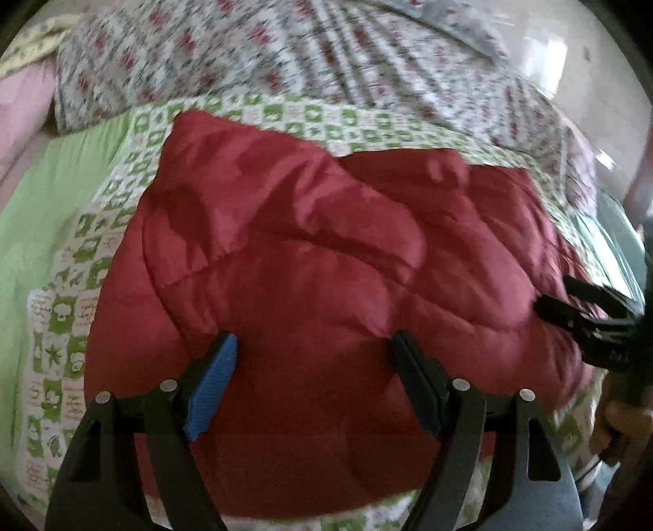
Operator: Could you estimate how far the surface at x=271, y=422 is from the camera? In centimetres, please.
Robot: 10 cm.
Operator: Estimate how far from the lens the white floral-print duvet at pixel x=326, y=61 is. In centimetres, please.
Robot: 39 cm.
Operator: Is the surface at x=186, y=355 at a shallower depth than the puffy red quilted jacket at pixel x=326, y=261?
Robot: Yes.
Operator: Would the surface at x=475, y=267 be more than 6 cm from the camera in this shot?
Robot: Yes.
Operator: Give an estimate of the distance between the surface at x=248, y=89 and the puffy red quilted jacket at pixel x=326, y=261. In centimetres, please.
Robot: 47 cm.
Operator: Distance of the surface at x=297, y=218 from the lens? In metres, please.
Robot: 0.16 m.
